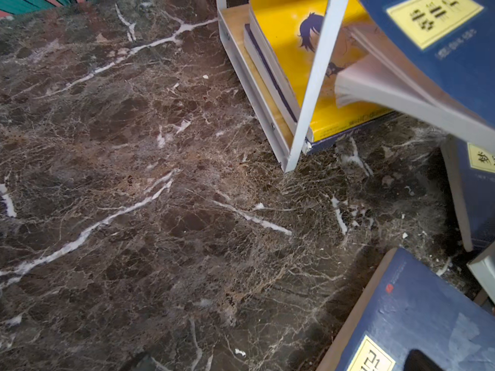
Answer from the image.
Prompt: In the left-right direction, how far is the yellow book located at (x=287, y=39) from the fingers? (Unit: meters)
Response: Right: 0.013m

Prompt: How far is the yellow book located at (x=287, y=39) from the tool's pointing line, up or down, in the wrist camera image? (Unit: meters)
Response: Up: 0.122m

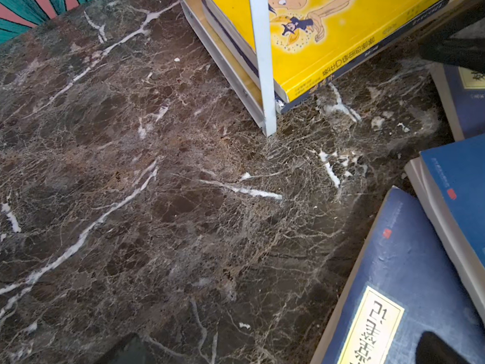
Prompt: In the left-right direction, how far is the yellow label from the fingers? (Unit: meters)
Response: Right: 0.060m

Prompt: How far is the yellow label from the tool's pointing line, up or down, in the wrist camera image? (Unit: meters)
Response: Down: 0.098m

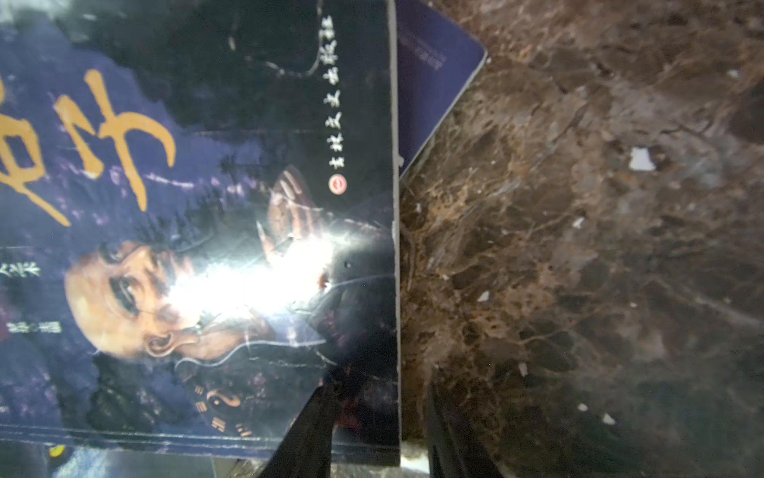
Prompt: In the left-right direction, how far is the dark portrait book located at (x=186, y=248) from the fingers? (Unit: meters)
Response: Left: 0.062m

Prompt: How far is the dark portrait book located at (x=186, y=248) from the tool's pointing line, up or down, in the wrist camera image? (Unit: meters)
Response: Up: 0.048m

